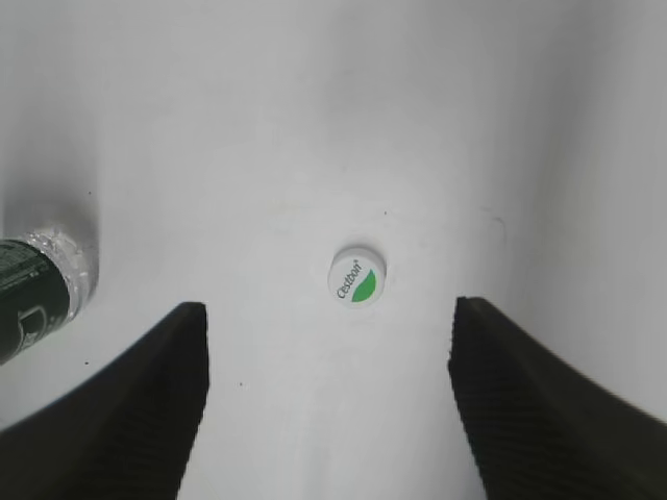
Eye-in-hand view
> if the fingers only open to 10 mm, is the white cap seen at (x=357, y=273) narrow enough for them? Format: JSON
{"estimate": false}
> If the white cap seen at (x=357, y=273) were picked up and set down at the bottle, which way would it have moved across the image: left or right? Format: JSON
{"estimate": "left"}
